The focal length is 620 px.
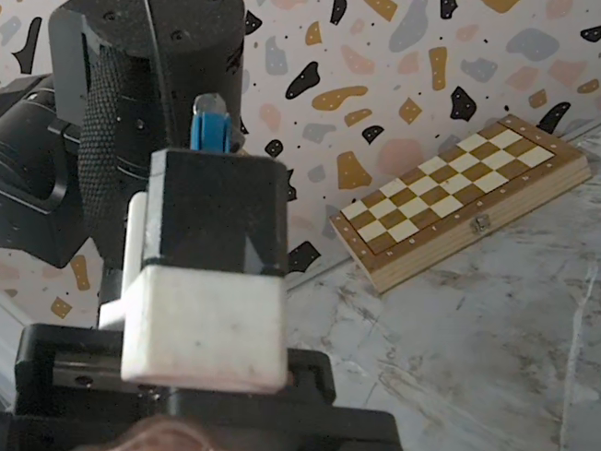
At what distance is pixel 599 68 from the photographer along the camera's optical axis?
831mm

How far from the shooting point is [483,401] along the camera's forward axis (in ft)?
1.849

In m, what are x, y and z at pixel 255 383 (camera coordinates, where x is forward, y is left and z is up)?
(0.129, 0.010, -0.029)

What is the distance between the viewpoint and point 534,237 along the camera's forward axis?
2.228 ft

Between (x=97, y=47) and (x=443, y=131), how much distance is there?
66.2 centimetres

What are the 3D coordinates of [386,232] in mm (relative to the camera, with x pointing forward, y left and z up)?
(718, -84, -3)

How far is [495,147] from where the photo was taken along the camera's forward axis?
0.761m

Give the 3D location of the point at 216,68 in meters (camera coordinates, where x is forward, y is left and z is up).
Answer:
(0.210, 0.030, 0.051)

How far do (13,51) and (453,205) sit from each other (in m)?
0.505

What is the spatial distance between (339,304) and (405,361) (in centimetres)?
10.9

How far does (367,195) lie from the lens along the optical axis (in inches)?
32.50

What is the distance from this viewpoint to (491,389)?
0.569m

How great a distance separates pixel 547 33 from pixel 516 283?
12.40 inches

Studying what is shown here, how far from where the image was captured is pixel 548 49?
0.804 metres

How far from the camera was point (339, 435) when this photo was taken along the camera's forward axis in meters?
0.194

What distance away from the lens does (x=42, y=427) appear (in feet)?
0.587
